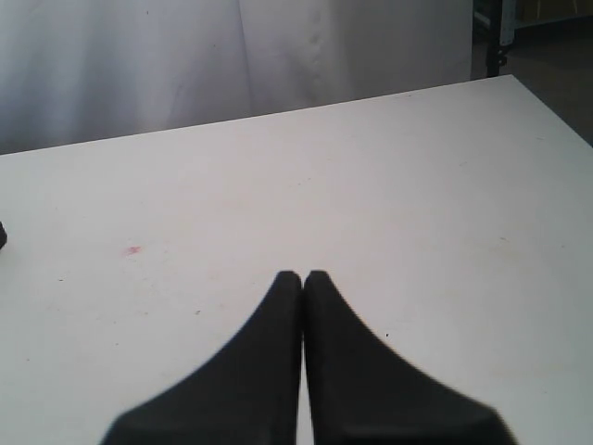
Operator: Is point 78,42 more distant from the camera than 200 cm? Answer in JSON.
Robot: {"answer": false}
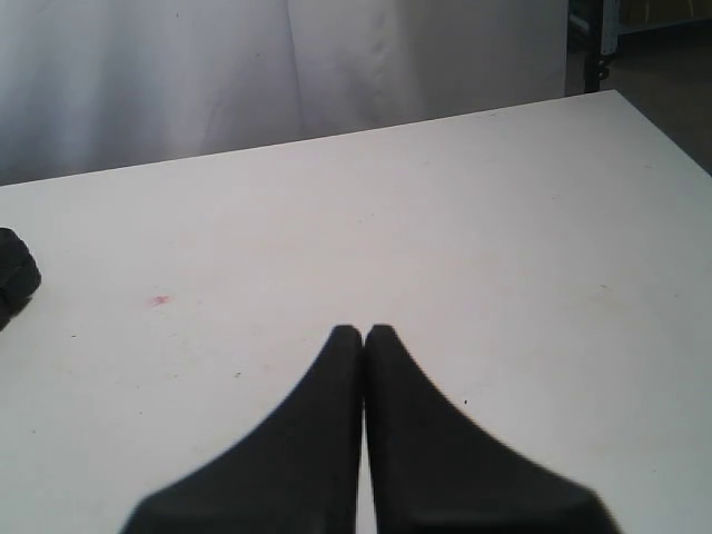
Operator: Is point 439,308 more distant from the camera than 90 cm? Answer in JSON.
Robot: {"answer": false}
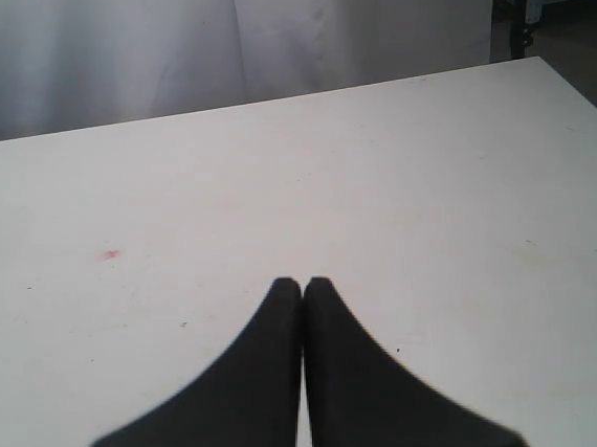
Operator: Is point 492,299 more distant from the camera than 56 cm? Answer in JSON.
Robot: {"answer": false}
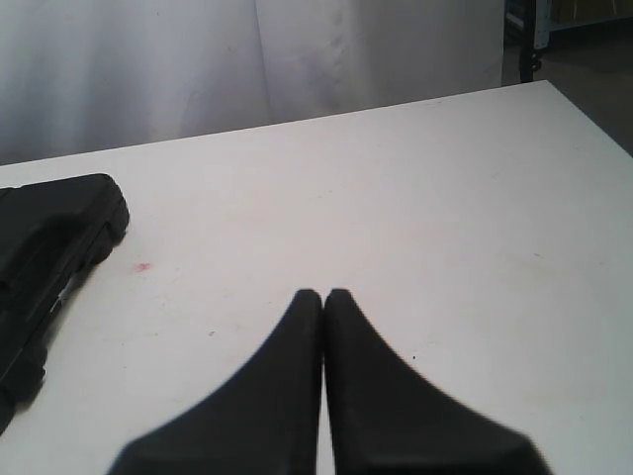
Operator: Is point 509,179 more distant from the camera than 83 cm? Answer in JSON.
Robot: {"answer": false}
